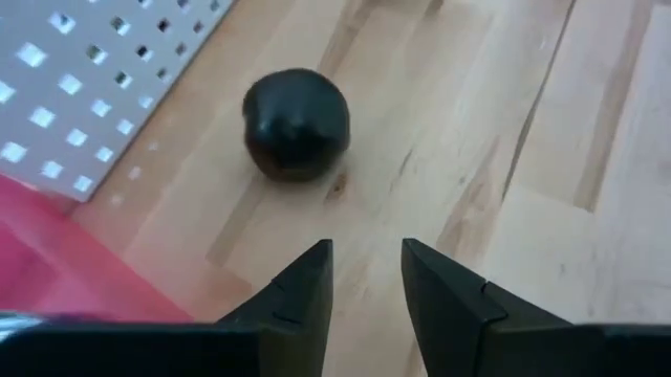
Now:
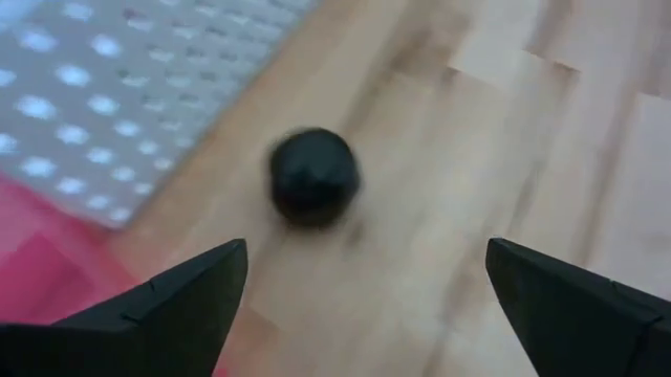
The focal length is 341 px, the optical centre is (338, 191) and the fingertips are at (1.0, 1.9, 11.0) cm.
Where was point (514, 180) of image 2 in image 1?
[510, 114]
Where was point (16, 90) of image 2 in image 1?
out of view
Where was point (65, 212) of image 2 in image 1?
[28, 186]
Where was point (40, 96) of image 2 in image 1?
out of view
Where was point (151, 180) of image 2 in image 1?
[115, 145]
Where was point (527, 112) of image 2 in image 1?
[524, 37]
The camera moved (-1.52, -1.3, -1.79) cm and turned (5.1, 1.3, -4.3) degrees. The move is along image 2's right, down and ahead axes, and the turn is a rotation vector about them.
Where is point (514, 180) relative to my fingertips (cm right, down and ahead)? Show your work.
Match in image 1: (510, 114)
Lens distortion: small
Corrected for the turn = (510, 114) rotated by (-5.1, -1.3, 4.3) degrees = (502, 158)
Disparity in y = 158 - 180 = -22 px
Pixels from centre = 158 - 191 = -33 px
Depth = (focal length · move down - pixels from centre · move ahead) / disparity = (341 · (-1.3) - (-33) · (-1.79)) / (-22) = (-443.3 - 59.07) / (-22) = -502.37 / (-22) = 22.8 cm
Right of the camera = (x - centre x) · depth / focal length = (514 - 338) · 22.8 / 341 = 11.8 cm
Down from the camera = (y - centre y) · depth / focal length = (180 - 191) · 22.8 / 341 = -0.7 cm
Offset = (right, down, depth) - fingertips = (11.8, -0.7, 22.8) - (1.0, 1.9, 11.0) = (10.8, -2.6, 11.8) cm
Between the fingers? no
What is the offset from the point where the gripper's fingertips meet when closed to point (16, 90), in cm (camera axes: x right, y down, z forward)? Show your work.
Match in image 1: out of view, so can't triangulate
Estimated depth ≈ 13.1 cm
Right of the camera = (x - centre x) · depth / focal length = (16 - 338) · 13.1 / 341 = -12.4 cm
Down from the camera = (y - centre y) · depth / focal length = (90 - 191) · 13.1 / 341 = -3.9 cm
Offset = (right, down, depth) - fingertips = (-12.4, -3.9, 13.1) - (1.0, 1.9, 11.0) = (-13.4, -5.8, 2.1) cm
Between the fingers? no
